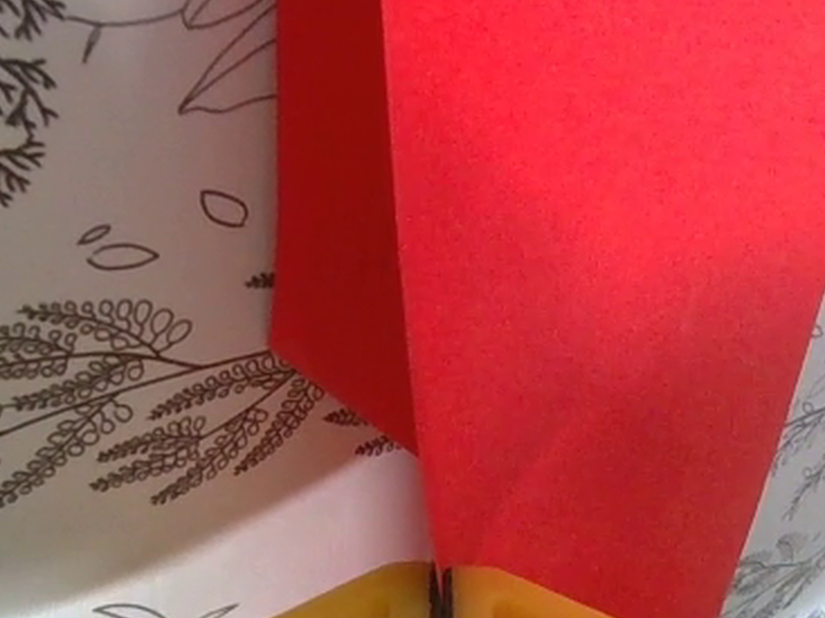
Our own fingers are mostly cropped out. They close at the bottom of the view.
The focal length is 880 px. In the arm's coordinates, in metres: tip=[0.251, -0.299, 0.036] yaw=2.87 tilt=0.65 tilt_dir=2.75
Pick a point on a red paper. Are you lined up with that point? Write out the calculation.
Red paper: pixel (623, 28)
Where the gripper would land if it went straight down: (333, 496)
Error right in the image ≈ 0.039 m
Error up in the image ≈ 0.052 m
Image right, in the arm's axes = (cos(yaw), sin(yaw)) = (cos(2.87), sin(2.87)) = (-0.963, 0.268)
Image up, in the arm's axes = (-sin(yaw), cos(yaw)) = (-0.268, -0.963)
Move = error right × image right + error up × image up = 0.039 × (-0.963, 0.268) + 0.052 × (-0.268, -0.963) = (-0.051, -0.040) m
Goal = tip + move = (0.251, -0.299) + (-0.051, -0.040) = (0.200, -0.339) m
Length of the move = √((-0.051)² + (-0.040)²) = 0.065 m
Lined up (within 0.02 m)? 0.065 ≥ 0.02, so no
